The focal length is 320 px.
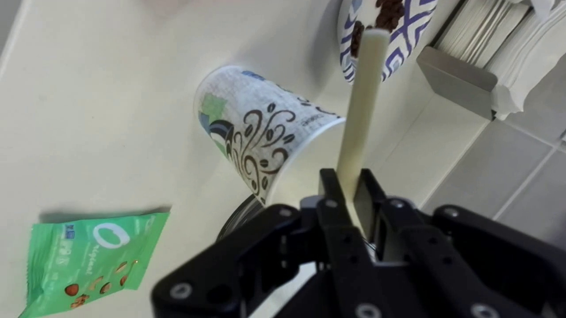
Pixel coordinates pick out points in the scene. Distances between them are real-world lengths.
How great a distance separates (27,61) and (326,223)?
177 mm

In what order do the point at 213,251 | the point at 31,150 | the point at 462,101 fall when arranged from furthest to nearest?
the point at 462,101 > the point at 31,150 > the point at 213,251

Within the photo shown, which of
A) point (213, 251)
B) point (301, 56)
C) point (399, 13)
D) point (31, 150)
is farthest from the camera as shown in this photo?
point (399, 13)

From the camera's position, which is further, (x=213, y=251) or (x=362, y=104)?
(x=362, y=104)

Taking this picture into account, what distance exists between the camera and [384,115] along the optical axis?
1.702ft

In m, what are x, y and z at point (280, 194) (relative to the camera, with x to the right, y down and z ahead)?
(-0.003, 0.021, 0.196)

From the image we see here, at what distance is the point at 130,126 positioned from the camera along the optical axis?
0.757 feet

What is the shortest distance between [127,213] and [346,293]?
0.824 ft

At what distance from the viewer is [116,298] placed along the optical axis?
0.333 metres

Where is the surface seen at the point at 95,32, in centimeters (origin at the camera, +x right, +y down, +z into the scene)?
(-10.7, -7.2, 18.3)

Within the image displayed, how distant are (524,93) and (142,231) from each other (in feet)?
1.741

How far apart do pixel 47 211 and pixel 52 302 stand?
74 mm

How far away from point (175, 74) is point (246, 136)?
7.5 centimetres

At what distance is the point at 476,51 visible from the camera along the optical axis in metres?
0.441

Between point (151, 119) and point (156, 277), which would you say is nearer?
point (151, 119)

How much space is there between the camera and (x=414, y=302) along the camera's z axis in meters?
0.081

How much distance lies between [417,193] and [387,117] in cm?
17.6

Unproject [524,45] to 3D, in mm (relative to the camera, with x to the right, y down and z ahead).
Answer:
(298, -143, 404)

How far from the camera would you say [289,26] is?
0.277 m

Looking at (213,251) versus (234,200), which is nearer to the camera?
(213,251)

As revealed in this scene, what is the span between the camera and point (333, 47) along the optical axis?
0.332 m

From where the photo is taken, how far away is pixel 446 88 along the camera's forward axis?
1.737 feet

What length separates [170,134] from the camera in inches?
10.17
